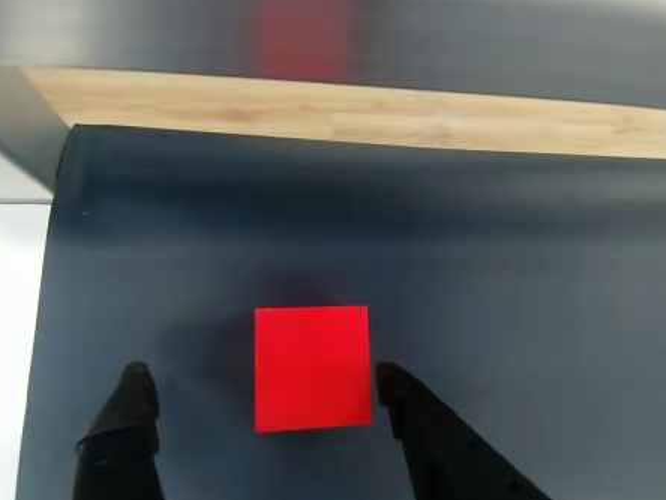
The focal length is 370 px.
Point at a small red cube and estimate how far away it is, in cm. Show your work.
Position in the image: (311, 349)
Edge pixels: (311, 308), (313, 427)
Span in the image = √((313 - 311)² + (427 - 308)²) = 119 px
True span ≈ 2.9 cm
Depth = focal length · true span / span in the image = 370 · 2.9 / 119 = 9.0 cm
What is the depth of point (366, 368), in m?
0.10
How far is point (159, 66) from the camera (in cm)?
6.9
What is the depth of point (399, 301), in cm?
13.3
